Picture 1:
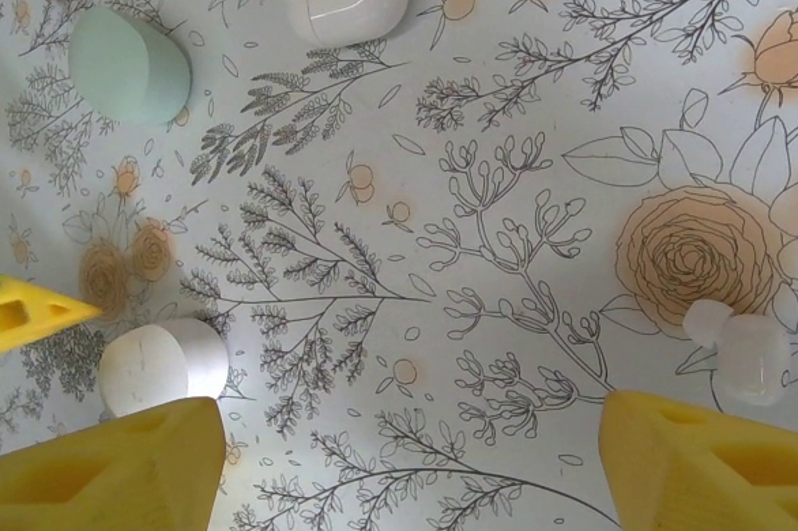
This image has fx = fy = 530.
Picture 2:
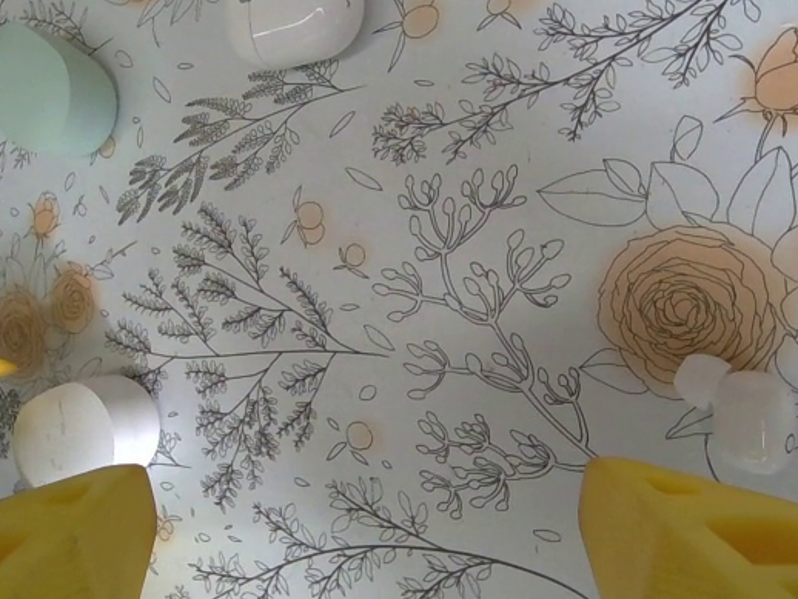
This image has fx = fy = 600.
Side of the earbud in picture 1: right.
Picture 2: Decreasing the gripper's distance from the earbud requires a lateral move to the right.
